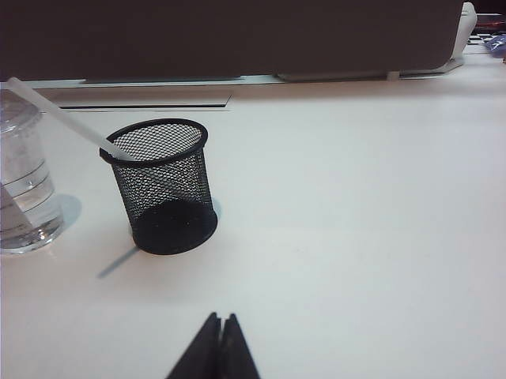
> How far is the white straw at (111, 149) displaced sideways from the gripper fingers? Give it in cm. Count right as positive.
-11.3
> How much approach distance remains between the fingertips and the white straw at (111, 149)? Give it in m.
0.200
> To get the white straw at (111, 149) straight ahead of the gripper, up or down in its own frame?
down
